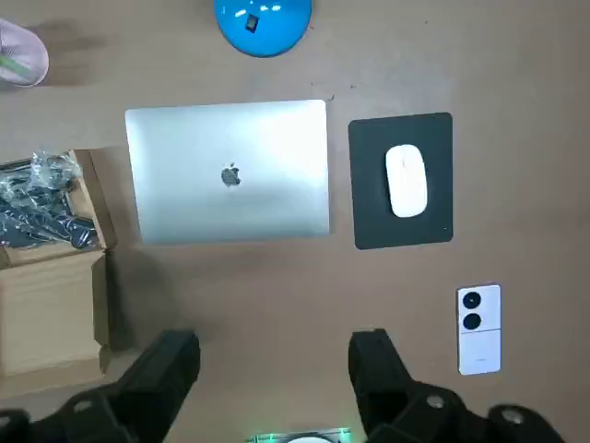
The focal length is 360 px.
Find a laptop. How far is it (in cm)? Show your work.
Location: (226, 173)
Opposite edges: (133, 177), (327, 168)
Span in the image = √((327 − 133)² + (177 − 168)²) = 194 px
True span ≈ 30.5 cm
Distance from the camera = focal length × true span ÷ span in the image = 360 × 30.5 ÷ 194 = 56.6 cm
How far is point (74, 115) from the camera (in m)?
0.541
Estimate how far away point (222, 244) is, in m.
0.586
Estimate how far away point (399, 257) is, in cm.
59.8
